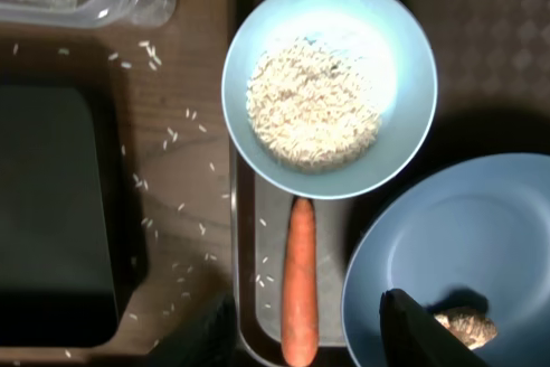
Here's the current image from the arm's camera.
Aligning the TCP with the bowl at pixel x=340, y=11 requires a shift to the right.
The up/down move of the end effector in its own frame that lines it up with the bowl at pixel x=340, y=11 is 6.7 centimeters up.
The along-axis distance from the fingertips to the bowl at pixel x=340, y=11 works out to 16.4 centimeters.
